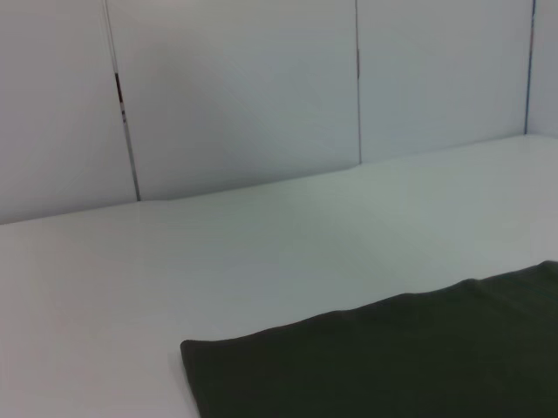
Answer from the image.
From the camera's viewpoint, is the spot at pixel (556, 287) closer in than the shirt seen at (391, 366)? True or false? false
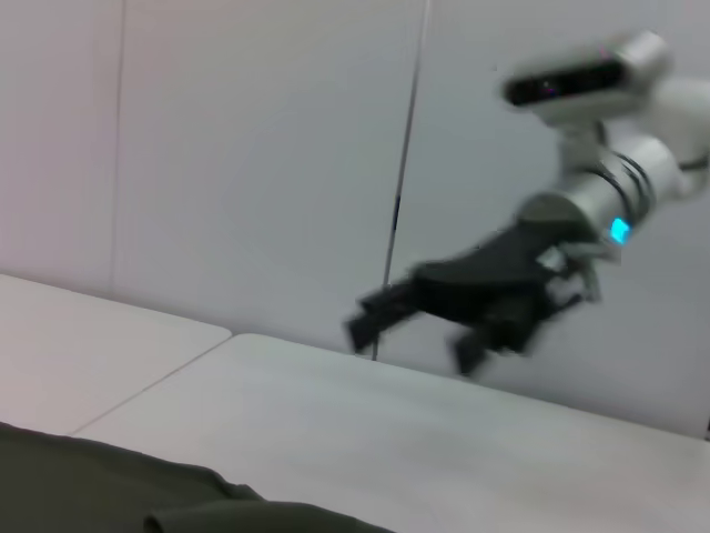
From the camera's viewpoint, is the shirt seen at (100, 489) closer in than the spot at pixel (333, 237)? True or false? true
